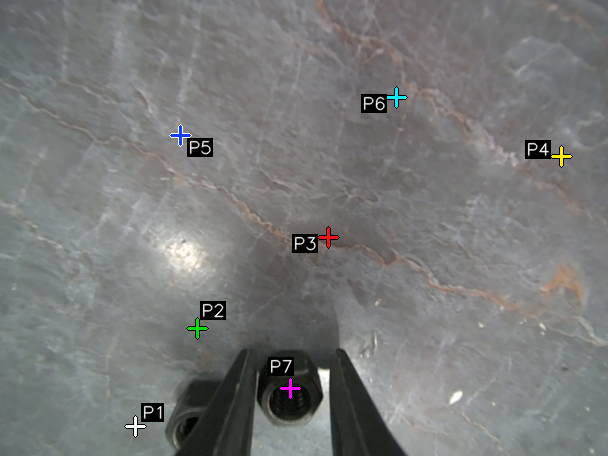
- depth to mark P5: 7.8 centimeters
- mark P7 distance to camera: 9.3 centimeters
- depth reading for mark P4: 9.2 centimeters
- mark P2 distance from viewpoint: 9.3 centimeters
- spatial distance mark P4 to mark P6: 6.2 centimeters
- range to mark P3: 9.0 centimeters
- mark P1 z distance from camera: 9.9 centimeters
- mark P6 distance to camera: 8.2 centimeters
